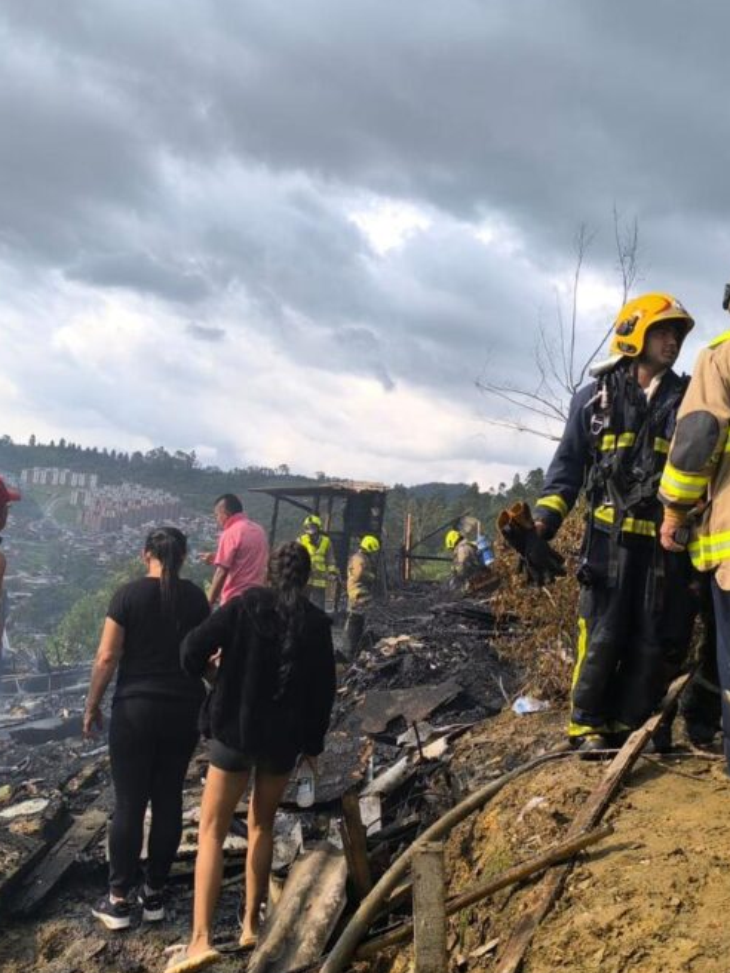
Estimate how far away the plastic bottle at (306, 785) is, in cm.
551.2
